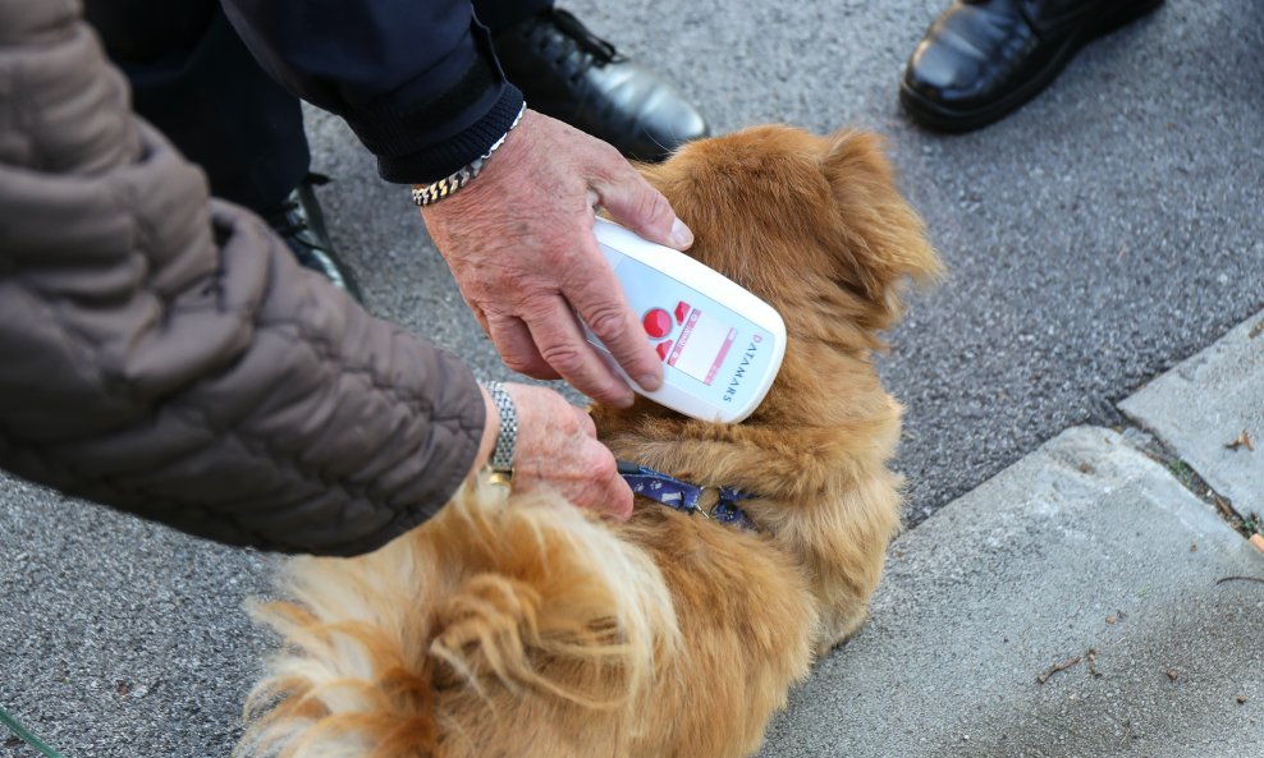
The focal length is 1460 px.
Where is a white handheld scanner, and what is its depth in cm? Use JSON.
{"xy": [696, 329], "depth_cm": 76.9}
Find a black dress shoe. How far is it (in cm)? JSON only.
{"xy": [595, 86], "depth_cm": 114.5}
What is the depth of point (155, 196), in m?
0.53
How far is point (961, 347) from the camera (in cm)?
103.7
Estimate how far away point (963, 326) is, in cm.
104.7
